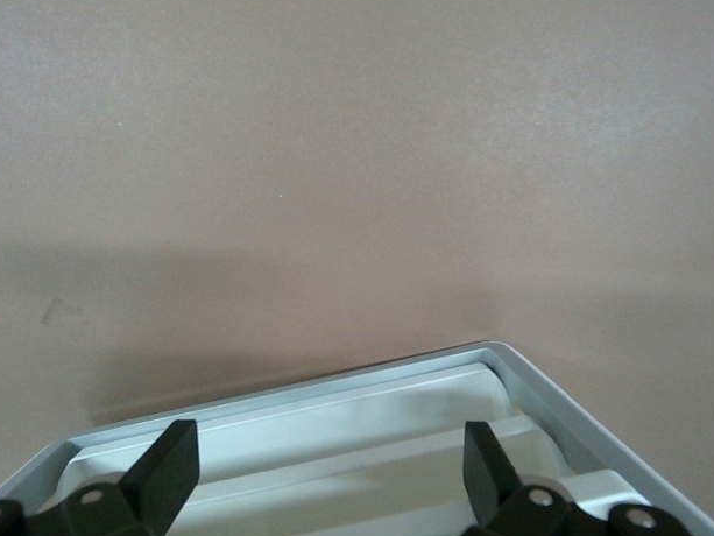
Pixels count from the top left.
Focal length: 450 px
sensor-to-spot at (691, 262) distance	0.27 m.
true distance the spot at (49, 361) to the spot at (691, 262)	0.40 m.
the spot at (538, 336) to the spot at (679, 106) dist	0.16 m.
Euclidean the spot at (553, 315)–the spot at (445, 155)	0.12 m.
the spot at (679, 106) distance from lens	0.26 m.
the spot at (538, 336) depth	0.28 m.
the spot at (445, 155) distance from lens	0.26 m.
